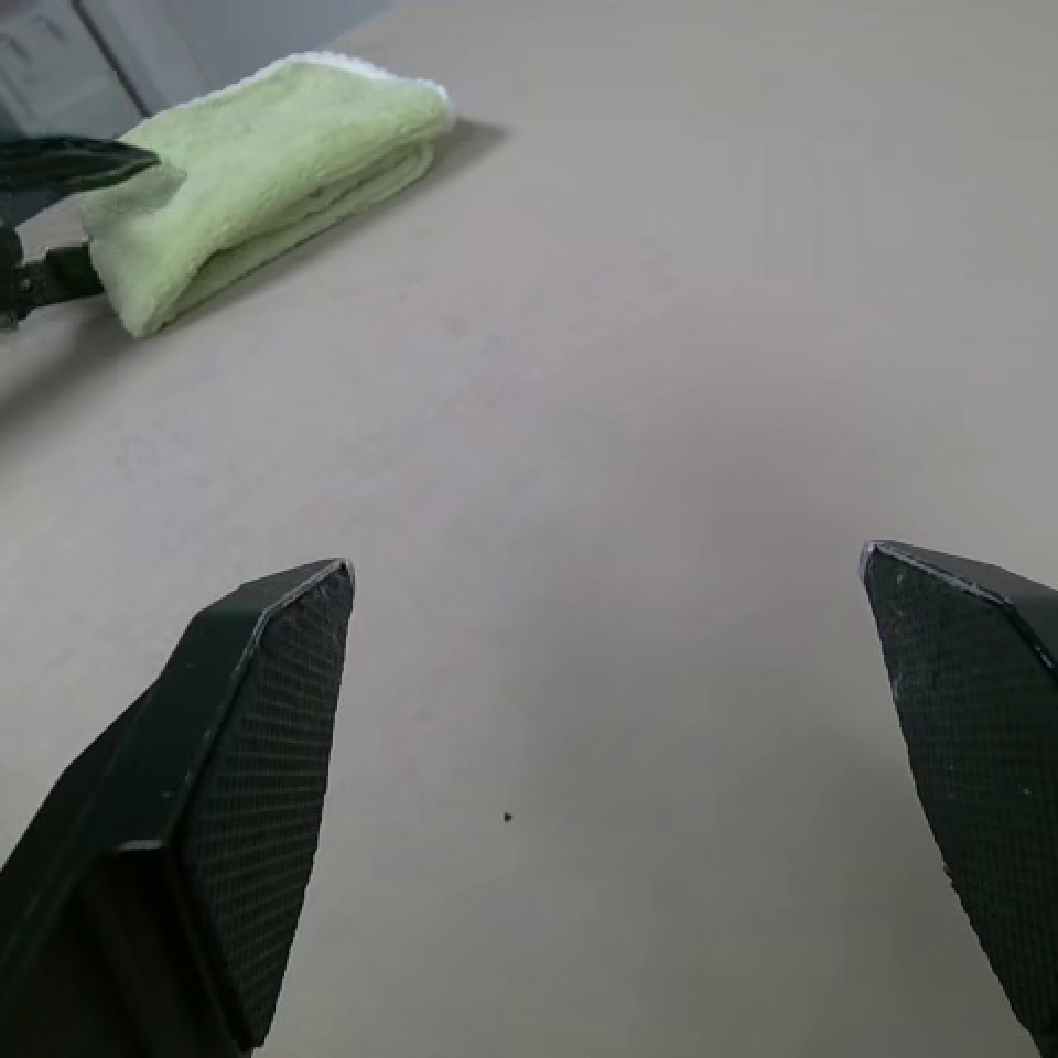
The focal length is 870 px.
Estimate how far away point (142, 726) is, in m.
0.065
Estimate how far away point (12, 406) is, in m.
0.372
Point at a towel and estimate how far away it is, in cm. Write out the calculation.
Position in the image: (265, 177)
Edges: (93, 259), (410, 77)
Apparent size = √((410 − 93)² + (259 − 77)²) = 366 px
Physical size ≈ 16.1 cm
Distance from the camera = focal length × physical size / apparent size = 870 × 16.1 / 366 = 38.3 cm
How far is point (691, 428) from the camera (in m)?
0.214
